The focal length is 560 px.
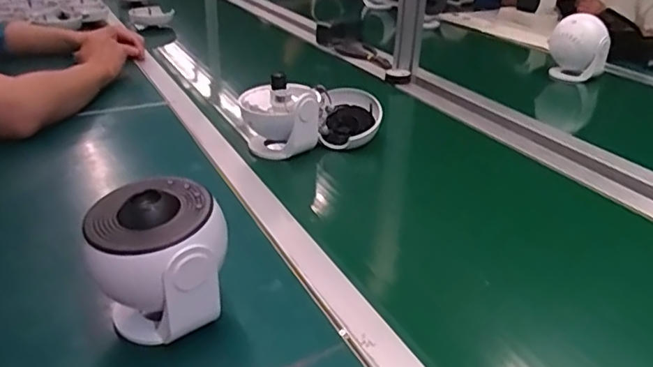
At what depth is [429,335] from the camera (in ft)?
4.74

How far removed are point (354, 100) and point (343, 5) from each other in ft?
4.44

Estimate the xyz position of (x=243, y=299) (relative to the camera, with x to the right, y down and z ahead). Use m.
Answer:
(-0.080, 0.111, 0.535)

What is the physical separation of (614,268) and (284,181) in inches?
33.51

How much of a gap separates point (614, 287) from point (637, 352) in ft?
0.47

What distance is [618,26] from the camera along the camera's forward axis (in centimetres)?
143.6

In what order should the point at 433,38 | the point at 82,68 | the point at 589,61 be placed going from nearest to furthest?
the point at 82,68 < the point at 589,61 < the point at 433,38

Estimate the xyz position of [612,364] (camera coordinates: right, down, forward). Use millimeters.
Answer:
(646, 408, 1258)

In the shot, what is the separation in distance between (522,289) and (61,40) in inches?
48.38

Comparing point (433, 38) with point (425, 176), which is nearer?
point (425, 176)

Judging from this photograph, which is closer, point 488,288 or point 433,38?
point 488,288

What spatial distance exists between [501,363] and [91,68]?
113.9 cm

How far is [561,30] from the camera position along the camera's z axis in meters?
1.19

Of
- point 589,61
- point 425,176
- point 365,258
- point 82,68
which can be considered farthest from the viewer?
point 365,258

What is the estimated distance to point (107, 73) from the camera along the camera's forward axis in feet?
3.43

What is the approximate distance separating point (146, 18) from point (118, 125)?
705 mm

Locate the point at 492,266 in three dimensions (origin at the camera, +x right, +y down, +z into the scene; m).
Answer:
(0.410, 0.206, 1.381)

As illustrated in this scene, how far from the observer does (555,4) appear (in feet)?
5.29

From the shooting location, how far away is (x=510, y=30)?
1676mm

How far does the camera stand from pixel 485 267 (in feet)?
4.56

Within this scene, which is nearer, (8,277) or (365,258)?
(8,277)

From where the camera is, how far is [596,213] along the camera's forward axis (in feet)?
4.14

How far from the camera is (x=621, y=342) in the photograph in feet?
4.09
